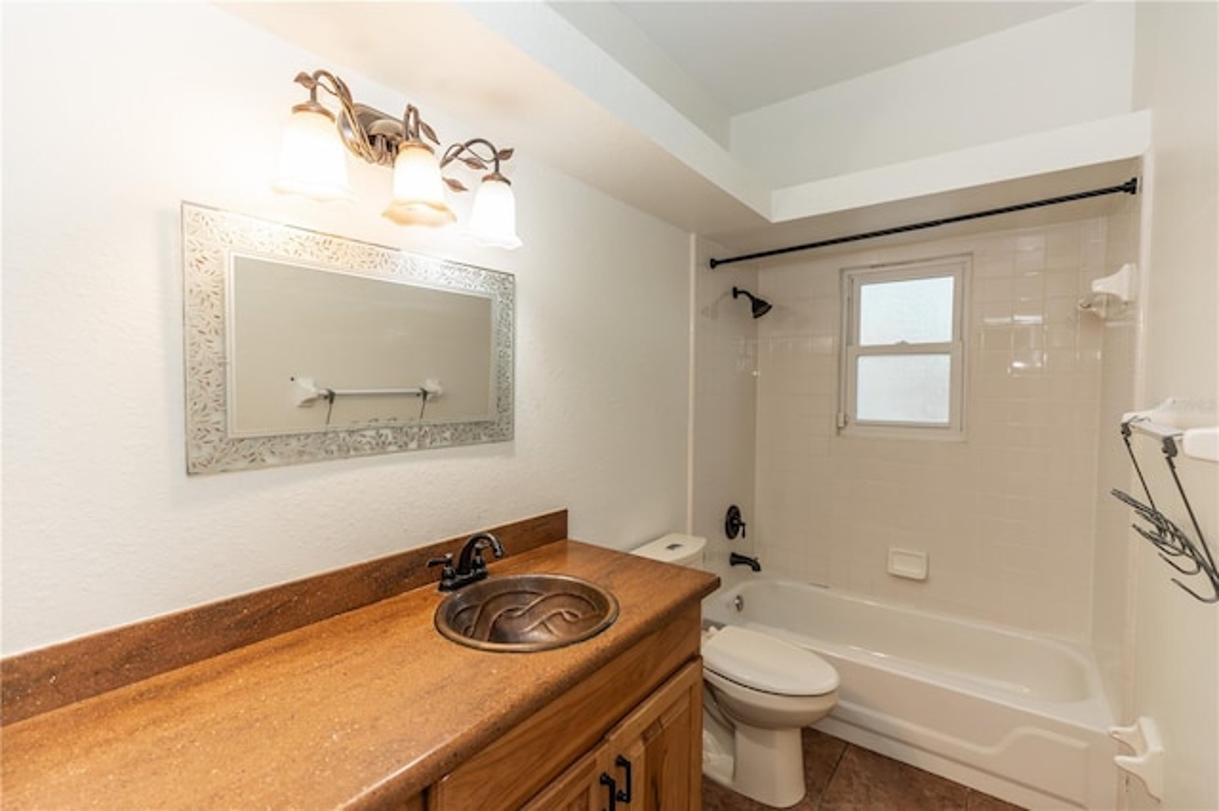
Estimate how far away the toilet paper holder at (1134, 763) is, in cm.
117.8
